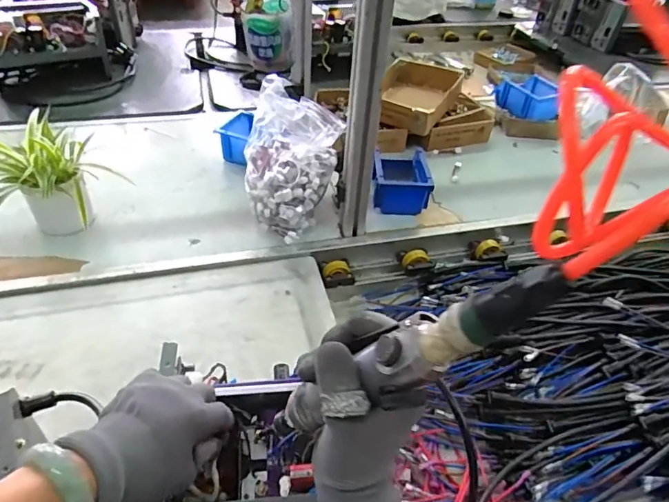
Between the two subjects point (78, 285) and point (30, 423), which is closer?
point (30, 423)

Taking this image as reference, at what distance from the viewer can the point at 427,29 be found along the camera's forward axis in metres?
1.802

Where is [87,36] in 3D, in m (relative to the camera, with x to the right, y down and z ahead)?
(-0.629, -0.546, 1.235)

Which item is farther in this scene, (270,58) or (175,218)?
(175,218)

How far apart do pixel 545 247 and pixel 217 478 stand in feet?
1.104

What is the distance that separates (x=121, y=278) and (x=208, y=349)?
0.682 ft

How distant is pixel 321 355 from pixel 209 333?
0.418 m

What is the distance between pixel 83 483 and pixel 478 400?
51.9cm

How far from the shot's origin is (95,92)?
47.87 inches

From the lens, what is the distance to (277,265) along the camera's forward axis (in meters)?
0.800

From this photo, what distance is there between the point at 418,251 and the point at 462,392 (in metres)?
0.257

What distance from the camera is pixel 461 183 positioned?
100.5 cm

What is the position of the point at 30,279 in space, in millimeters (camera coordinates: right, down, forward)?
(-468, 44, 746)

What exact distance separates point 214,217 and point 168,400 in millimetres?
525

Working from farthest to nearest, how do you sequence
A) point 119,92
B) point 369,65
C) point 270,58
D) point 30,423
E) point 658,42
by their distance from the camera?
point 658,42
point 119,92
point 369,65
point 270,58
point 30,423

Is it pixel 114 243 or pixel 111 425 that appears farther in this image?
pixel 114 243

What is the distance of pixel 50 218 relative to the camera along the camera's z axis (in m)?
0.788

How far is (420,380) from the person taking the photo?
297 millimetres

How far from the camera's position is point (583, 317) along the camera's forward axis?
2.631 ft

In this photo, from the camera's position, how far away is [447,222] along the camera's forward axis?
896 millimetres

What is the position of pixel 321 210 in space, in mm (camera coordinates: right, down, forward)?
(-25, -74, 890)

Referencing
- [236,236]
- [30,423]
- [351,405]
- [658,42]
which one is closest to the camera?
[351,405]

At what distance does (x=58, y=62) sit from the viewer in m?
1.233
